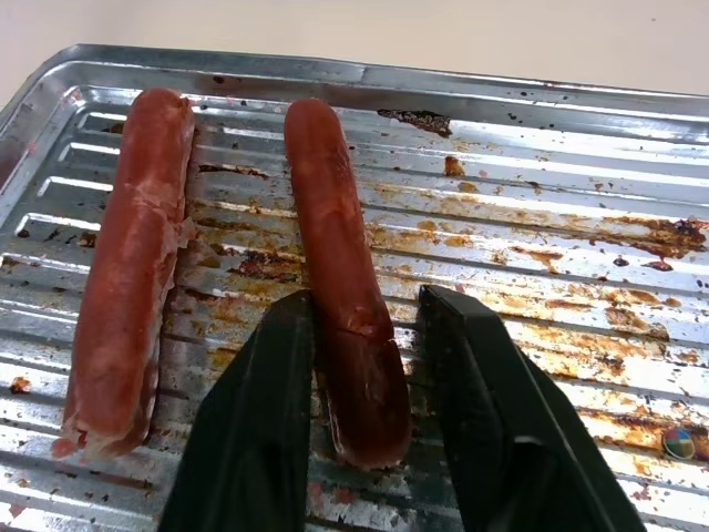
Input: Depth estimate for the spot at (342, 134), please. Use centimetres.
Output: Somewhere near 11.4 cm.
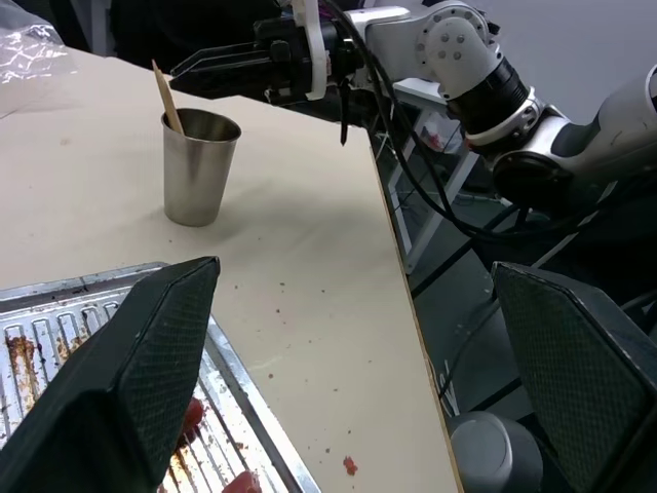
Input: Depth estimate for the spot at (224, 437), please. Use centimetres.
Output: Somewhere near 20.9 cm.
